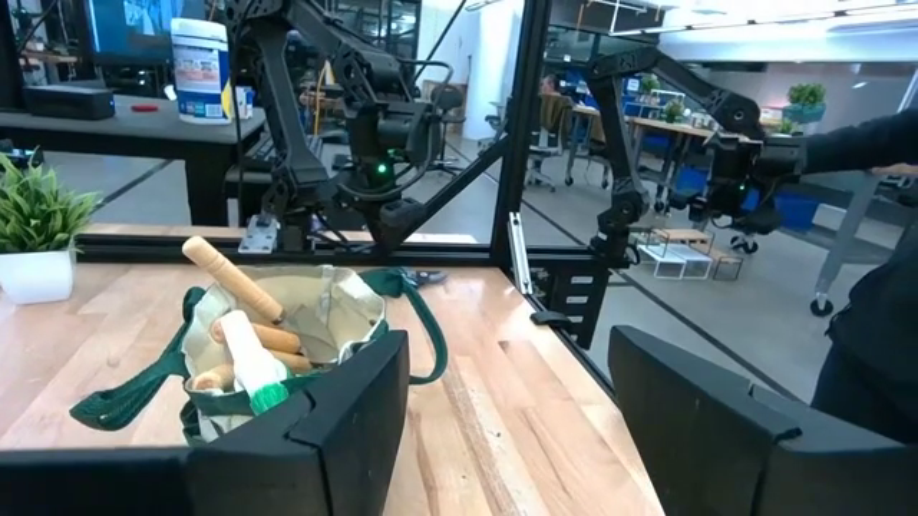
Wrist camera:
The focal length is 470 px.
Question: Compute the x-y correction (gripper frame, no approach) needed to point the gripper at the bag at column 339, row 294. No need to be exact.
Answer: 115 millimetres left, 104 millimetres down.

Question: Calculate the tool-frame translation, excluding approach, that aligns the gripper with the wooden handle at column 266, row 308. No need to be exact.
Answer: 168 millimetres left, 105 millimetres down.

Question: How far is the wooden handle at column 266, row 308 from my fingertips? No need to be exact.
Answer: About 309 millimetres.

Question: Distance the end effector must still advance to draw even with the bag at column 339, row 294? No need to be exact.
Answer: About 262 millimetres.

